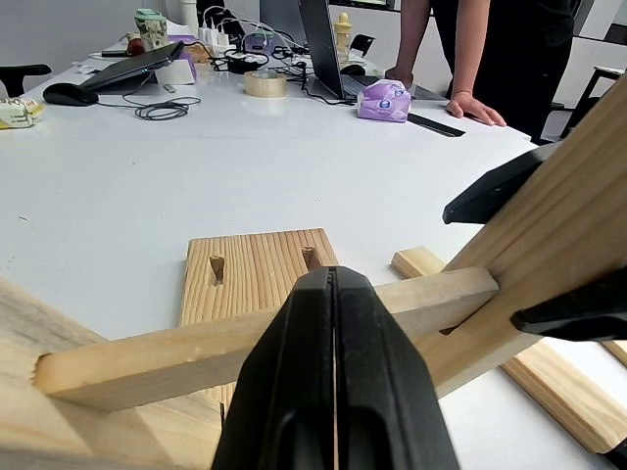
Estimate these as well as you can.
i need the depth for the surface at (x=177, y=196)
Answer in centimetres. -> Around 35.5 centimetres.
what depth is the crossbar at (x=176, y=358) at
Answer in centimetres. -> Around 8.0 centimetres.
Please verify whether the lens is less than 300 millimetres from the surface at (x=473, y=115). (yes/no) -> No.
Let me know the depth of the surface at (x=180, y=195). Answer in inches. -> Around 14.1 inches.
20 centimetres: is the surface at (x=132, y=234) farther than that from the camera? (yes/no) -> Yes.
